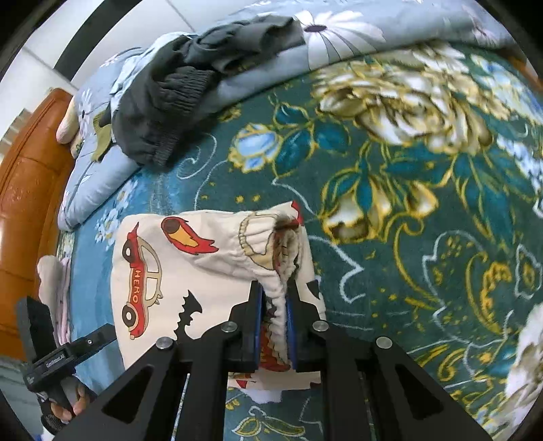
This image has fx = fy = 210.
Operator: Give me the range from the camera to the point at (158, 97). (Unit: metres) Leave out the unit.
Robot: 0.207
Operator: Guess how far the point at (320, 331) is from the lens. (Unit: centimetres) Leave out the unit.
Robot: 7.6
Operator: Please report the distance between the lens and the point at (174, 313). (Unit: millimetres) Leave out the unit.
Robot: 153
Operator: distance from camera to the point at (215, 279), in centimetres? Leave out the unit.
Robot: 14.3
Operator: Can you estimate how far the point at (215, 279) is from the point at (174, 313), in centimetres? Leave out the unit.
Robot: 5.5
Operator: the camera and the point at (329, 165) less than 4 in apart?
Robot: no
